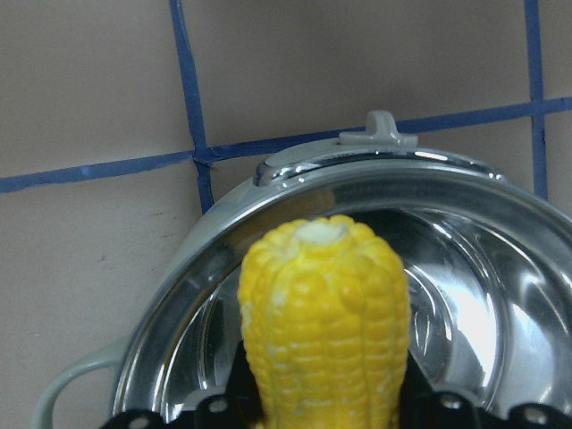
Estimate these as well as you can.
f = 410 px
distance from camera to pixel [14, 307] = 295 mm
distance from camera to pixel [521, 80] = 292 mm
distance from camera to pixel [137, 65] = 273 mm
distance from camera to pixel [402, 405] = 132 mm
